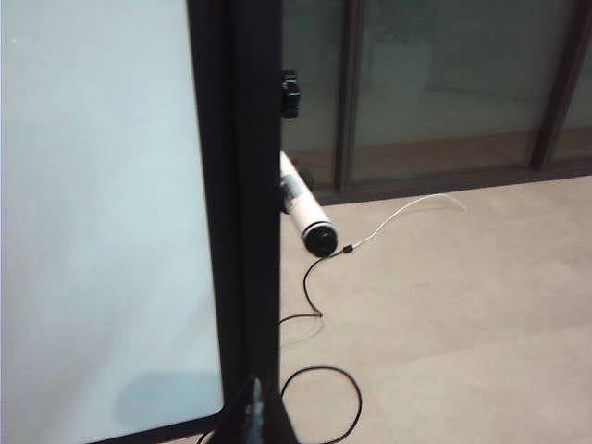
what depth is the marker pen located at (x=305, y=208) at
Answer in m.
0.198 m.
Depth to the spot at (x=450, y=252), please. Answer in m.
1.669 m.
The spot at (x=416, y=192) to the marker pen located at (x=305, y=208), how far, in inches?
77.3 in.
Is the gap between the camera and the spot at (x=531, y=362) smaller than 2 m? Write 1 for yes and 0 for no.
1
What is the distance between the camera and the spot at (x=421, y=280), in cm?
150.9 cm.
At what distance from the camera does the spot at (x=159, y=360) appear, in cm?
26.2 cm.
